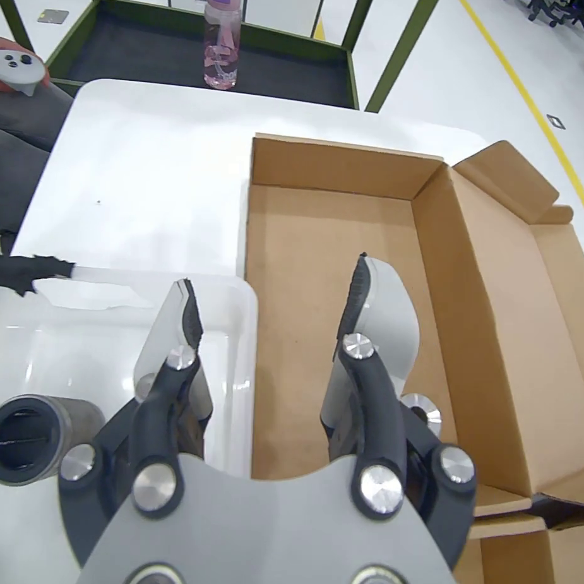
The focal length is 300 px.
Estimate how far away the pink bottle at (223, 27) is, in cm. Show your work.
Actual size ≈ 7.2 cm
Opposite edges: (204, 26), (240, 29)
Apparent size = √((240 - 204)² + (29 - 26)²) = 36 px
Distance = focal length · actual size / apparent size = 300 · 7.2 / 36 = 60.0 cm
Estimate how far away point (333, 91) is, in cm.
74.2
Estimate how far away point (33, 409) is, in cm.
17.9
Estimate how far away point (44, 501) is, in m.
0.212
